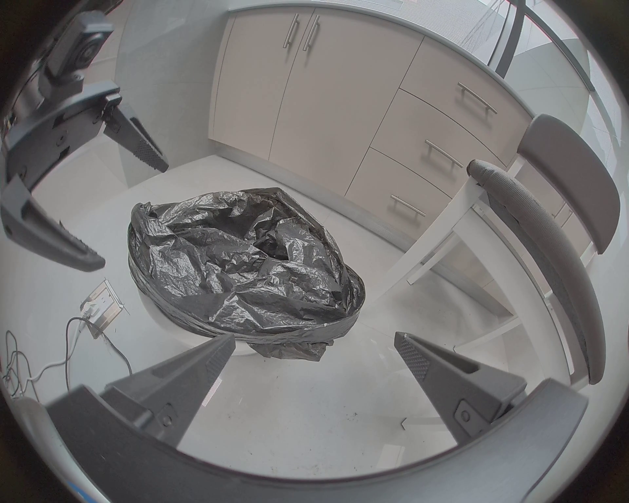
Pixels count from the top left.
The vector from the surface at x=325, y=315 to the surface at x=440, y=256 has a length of 22.5 inches.
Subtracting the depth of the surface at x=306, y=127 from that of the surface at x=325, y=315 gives -17.0 inches.
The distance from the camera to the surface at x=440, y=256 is 19.8 inches.
